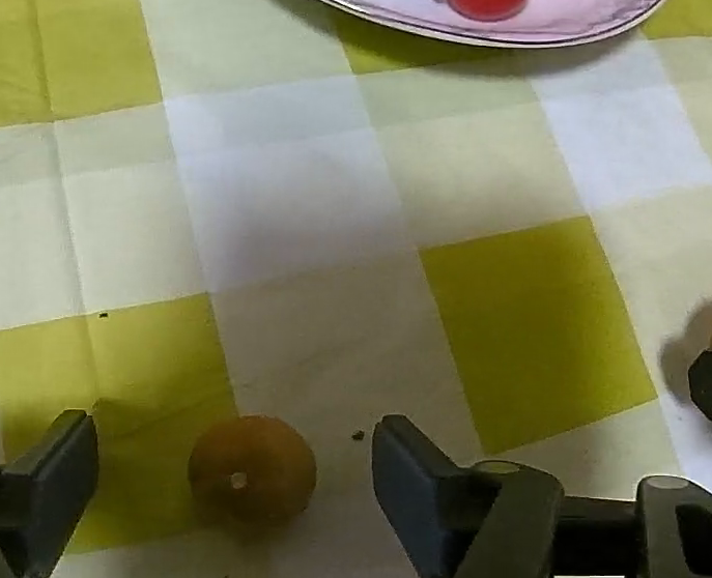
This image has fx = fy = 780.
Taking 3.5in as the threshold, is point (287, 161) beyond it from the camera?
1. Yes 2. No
1. Yes

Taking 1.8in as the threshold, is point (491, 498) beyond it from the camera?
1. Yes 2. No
1. Yes

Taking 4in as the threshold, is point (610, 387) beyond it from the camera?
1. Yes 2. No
1. Yes

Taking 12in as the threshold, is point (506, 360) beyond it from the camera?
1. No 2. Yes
1. No

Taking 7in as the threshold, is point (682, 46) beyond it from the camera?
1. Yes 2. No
1. Yes

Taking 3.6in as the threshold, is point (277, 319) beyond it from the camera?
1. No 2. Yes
2. Yes

